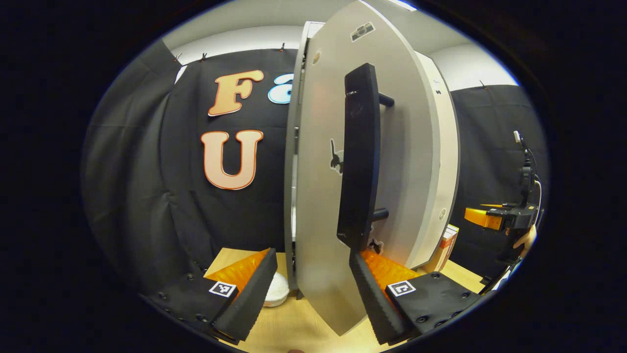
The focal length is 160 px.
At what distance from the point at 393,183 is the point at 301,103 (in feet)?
0.930

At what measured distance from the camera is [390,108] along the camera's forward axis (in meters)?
0.114

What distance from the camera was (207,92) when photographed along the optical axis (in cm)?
59.8

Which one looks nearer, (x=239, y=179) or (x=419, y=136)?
(x=419, y=136)

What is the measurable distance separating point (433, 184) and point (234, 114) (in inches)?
32.14

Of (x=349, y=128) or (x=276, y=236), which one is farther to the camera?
(x=276, y=236)

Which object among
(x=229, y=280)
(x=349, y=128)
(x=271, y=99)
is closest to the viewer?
(x=229, y=280)

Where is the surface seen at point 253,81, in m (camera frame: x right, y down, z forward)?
(-0.329, -0.600, 0.658)

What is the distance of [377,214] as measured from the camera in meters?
0.119

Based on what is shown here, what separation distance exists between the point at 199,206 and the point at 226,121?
0.528m

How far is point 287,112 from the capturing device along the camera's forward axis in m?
0.689

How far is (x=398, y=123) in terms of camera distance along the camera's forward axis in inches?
4.28

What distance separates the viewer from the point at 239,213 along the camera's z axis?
0.717 metres

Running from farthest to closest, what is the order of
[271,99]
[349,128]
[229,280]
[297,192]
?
[271,99] > [297,192] > [349,128] > [229,280]

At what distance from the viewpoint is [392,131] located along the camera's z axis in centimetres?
11.6

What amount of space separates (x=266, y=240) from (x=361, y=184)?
81.5 centimetres

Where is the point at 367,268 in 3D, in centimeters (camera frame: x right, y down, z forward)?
(4.0, 7.7, 9.3)

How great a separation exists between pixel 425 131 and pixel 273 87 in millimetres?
825

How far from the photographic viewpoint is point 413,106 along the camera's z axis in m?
0.092

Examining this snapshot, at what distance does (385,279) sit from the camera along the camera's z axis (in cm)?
7.6

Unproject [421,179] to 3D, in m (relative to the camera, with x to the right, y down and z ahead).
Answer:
(0.078, 0.001, 0.094)

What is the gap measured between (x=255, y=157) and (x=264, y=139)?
104mm

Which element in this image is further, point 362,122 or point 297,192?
point 297,192
